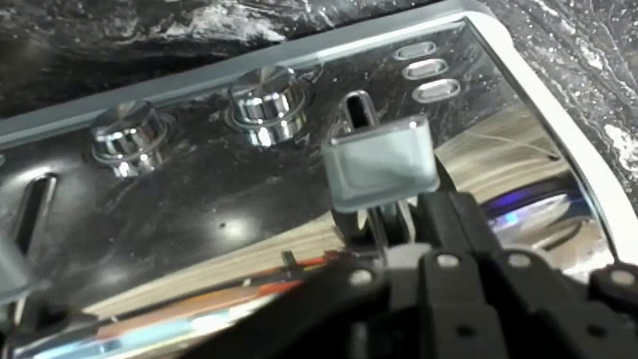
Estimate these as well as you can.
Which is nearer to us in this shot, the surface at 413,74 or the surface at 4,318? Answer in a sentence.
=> Out of the surface at 413,74 and the surface at 4,318, closest to the camera is the surface at 4,318.
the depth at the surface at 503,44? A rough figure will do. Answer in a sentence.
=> In camera coordinates, the surface at 503,44 has a depth of 26 centimetres.
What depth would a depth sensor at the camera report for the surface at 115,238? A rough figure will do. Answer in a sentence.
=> The distance from the camera to the surface at 115,238 comes out to 22 centimetres.
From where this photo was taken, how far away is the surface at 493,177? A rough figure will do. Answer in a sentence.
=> The depth at the surface at 493,177 is 20 centimetres.
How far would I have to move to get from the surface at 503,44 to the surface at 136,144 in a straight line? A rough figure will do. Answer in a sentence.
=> The vector from the surface at 503,44 to the surface at 136,144 has a length of 15 centimetres.
